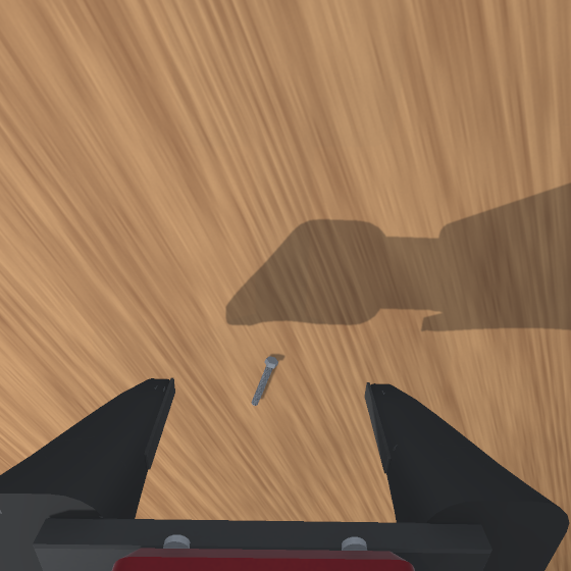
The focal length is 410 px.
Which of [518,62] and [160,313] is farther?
[160,313]

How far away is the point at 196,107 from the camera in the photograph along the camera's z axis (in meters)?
0.119

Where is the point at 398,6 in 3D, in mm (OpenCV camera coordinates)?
(29, -72, 107)

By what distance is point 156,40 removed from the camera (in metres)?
0.111

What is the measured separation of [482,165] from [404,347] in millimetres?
73

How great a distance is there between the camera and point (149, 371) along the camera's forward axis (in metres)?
0.170

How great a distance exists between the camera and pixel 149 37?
0.110 m

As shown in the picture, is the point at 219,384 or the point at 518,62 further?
the point at 219,384

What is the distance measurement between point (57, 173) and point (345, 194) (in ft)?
0.295

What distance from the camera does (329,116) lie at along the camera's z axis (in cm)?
12.1

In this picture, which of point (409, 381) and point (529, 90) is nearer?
point (529, 90)

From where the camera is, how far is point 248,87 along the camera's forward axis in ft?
0.383

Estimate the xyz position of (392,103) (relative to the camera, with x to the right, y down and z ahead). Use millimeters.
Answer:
(31, -52, 119)

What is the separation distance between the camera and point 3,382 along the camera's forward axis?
17.2 centimetres

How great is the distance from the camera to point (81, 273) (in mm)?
147

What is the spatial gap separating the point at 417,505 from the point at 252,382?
93 mm

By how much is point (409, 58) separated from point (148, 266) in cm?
10.4
